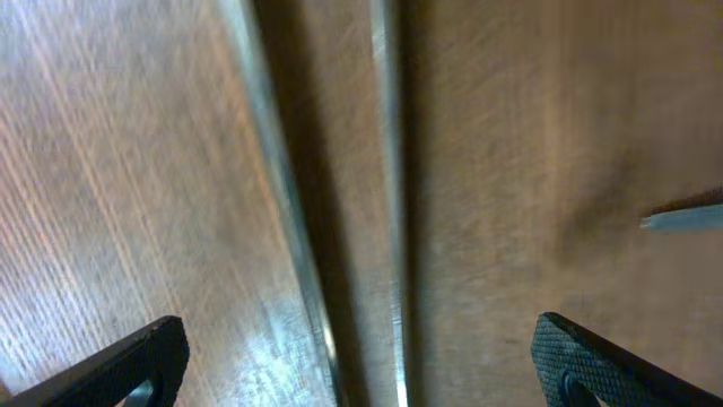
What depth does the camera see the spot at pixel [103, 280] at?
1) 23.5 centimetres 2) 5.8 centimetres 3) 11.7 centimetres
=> 3
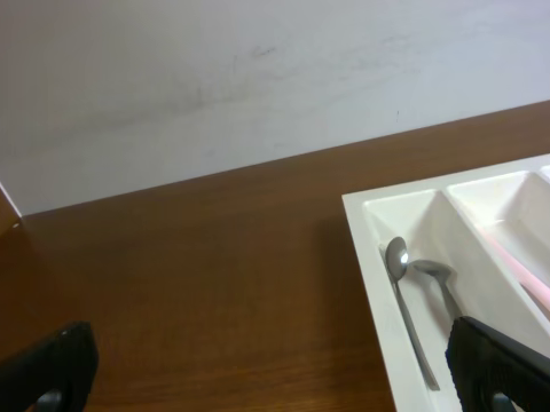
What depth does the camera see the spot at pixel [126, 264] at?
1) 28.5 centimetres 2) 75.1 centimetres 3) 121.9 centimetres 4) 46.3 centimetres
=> 4
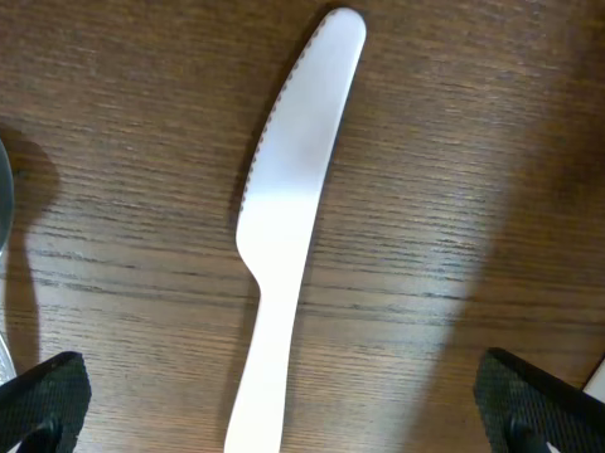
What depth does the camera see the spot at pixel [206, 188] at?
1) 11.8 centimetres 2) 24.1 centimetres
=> 1
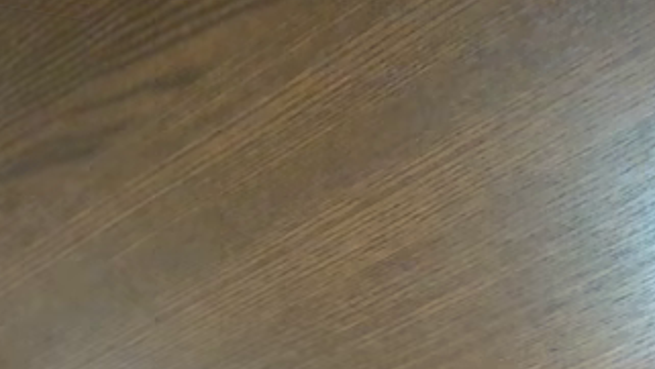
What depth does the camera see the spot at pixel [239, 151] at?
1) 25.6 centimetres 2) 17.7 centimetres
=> 1
